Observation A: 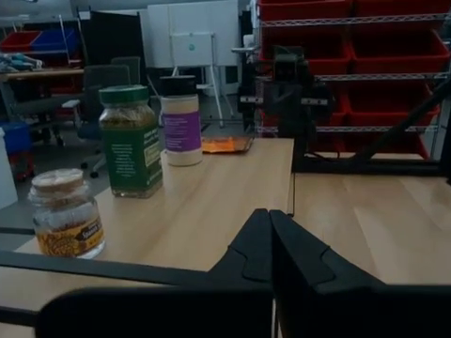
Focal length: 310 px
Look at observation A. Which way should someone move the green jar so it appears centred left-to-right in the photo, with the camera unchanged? Right.
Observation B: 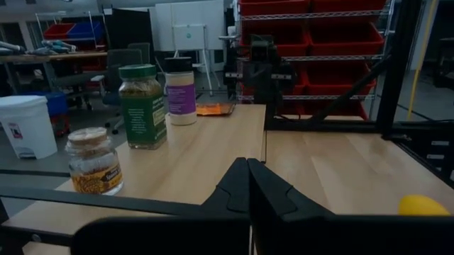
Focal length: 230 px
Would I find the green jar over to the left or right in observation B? Left.
